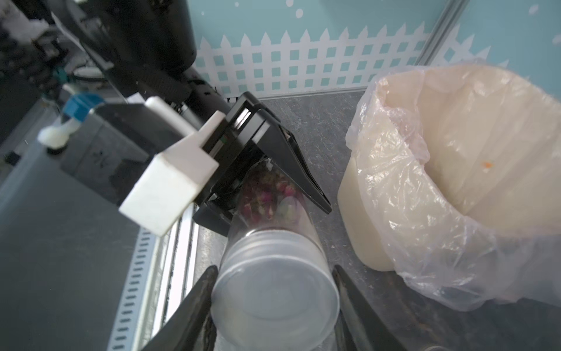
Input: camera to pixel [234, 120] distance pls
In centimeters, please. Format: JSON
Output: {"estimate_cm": 14.5}
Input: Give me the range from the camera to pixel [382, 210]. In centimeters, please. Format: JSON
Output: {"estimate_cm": 19.9}
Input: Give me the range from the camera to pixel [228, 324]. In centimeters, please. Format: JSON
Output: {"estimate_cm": 8.4}
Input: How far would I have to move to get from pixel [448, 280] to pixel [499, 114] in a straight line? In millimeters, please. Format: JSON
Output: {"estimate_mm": 251}
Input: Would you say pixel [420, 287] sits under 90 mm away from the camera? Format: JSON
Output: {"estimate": false}
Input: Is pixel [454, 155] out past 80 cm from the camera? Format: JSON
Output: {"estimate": false}
